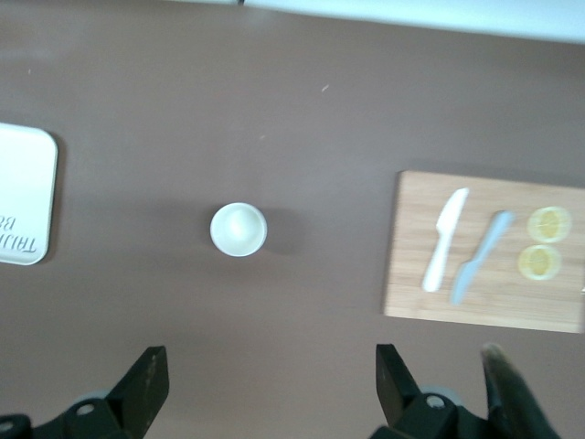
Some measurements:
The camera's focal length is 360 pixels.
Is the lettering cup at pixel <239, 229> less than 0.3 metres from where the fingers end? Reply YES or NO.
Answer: NO
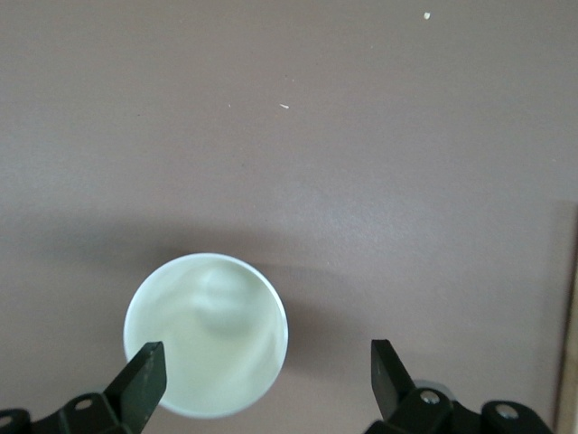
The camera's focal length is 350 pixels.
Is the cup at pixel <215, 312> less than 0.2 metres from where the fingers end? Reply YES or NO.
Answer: YES
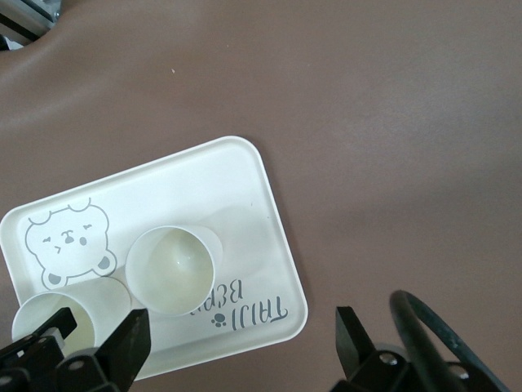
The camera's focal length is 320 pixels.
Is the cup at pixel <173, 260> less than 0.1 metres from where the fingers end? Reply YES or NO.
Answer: NO
